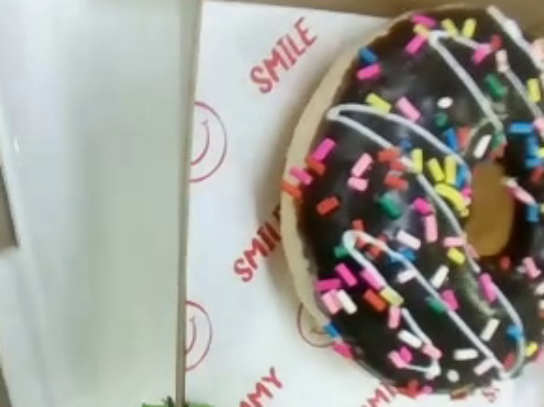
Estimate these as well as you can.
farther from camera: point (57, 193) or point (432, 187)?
point (57, 193)
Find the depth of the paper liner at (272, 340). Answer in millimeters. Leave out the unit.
173
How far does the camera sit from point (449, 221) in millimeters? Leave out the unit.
158
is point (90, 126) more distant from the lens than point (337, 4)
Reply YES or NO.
YES
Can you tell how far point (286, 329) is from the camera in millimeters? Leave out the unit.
174
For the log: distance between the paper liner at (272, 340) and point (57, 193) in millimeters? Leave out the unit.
88
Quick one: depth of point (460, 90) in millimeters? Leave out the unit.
159
